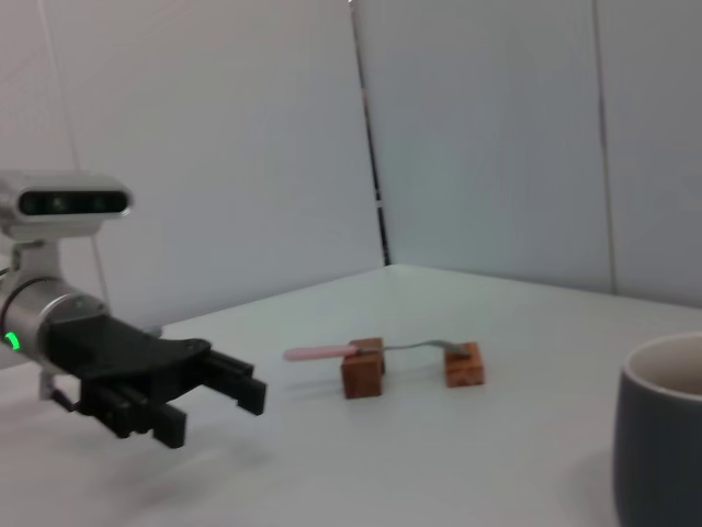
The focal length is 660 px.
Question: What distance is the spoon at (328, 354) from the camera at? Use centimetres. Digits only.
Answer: 54

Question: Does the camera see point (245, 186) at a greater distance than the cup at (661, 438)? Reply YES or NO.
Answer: YES.

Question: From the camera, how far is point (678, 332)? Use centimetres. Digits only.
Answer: 57

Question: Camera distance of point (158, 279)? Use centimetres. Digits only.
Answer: 88

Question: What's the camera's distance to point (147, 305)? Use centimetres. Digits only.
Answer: 87

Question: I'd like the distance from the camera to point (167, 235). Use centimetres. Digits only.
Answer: 87

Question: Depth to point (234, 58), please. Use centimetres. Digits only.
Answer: 88

